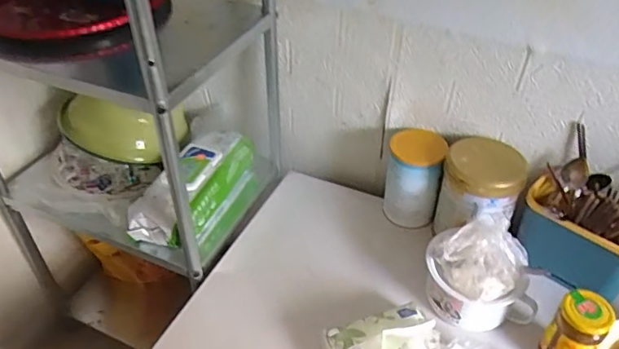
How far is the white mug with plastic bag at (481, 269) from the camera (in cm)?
79.2
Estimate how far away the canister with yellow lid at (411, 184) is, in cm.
93.8
